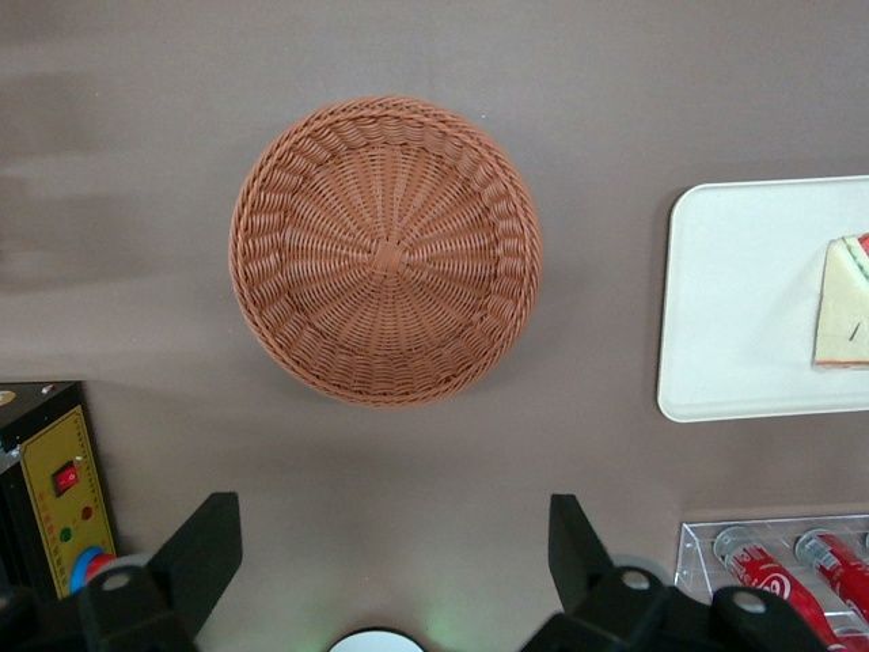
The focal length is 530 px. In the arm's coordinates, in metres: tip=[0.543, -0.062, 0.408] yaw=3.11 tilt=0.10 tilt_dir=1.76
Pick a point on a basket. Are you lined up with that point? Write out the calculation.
Basket: at (384, 241)
Going straight down, the gripper lands at: (415, 283)
Error right in the image: about -0.030 m
Error up in the image: about 0.044 m
Image right, in the arm's axes = (cos(yaw), sin(yaw)) = (cos(3.11), sin(3.11)) = (-1.000, 0.032)
Image up, in the arm's axes = (-sin(yaw), cos(yaw)) = (-0.032, -1.000)
Move = error right * image right + error up * image up = -0.030 * (-1.000, 0.032) + 0.044 * (-0.032, -1.000) = (0.029, -0.045) m
New position = tip + move = (0.543, -0.062) + (0.029, -0.045) = (0.572, -0.107) m
Length of the move = sqrt(0.029^2 + (-0.045)^2) = 0.054 m
Lined up (within 0.02 m)? 0.054 >= 0.02, so no
